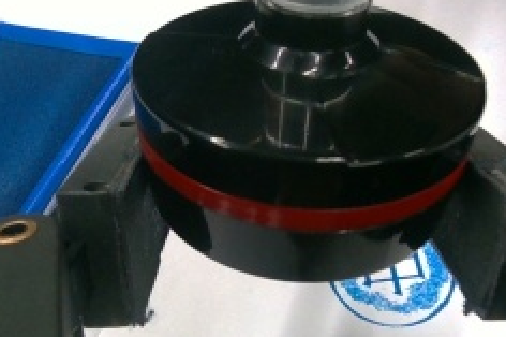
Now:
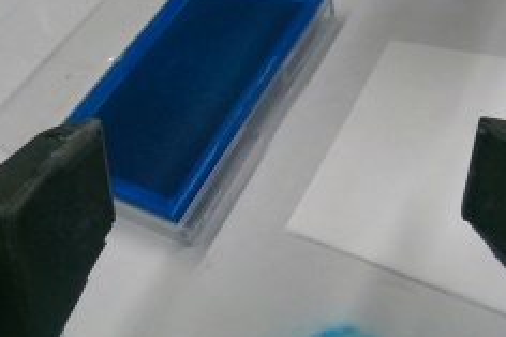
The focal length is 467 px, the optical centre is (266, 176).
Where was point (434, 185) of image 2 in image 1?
[263, 283]
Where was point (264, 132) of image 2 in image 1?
hidden
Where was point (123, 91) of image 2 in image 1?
out of view
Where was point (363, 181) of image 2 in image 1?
[186, 281]
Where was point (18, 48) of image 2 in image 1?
out of view
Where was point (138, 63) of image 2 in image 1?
out of view
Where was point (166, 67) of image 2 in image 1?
out of view
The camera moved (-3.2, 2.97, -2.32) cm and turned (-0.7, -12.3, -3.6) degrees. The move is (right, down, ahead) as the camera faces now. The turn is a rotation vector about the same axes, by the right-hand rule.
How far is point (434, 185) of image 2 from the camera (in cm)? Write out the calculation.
Match in image 1: (263, 283)
Lens distortion: small
Without the rotation = (263, 283) rotated by (0.7, 12.3, 3.6) degrees = (358, 282)
Parallax in y = 282 - 185 = 97 px
Pixels from centre = 282 - 176 = 106 px
Depth = (focal length * move down - pixels from centre * move ahead) / parallax = (467 * 2.97 - 106 * (-2.32)) / 97 = (1386.99 - (-245.92)) / 97 = 1632.91 / 97 = 16.8 cm
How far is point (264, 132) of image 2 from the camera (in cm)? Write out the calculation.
Match in image 1: hidden, so can't triangulate
Estimated depth: about 20.3 cm
